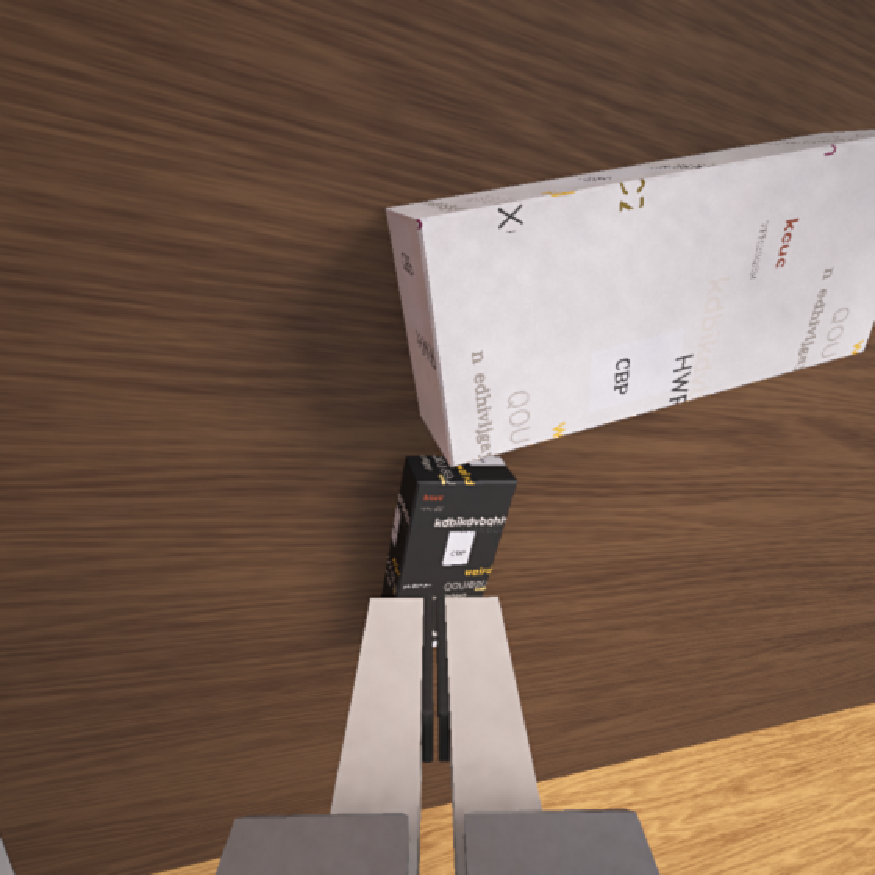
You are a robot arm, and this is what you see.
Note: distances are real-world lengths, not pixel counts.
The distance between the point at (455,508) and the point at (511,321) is 7cm.
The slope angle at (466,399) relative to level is 0 deg.
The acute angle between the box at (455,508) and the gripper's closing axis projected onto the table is 79 deg.
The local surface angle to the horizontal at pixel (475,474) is 88 deg.
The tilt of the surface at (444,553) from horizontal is 0 deg.
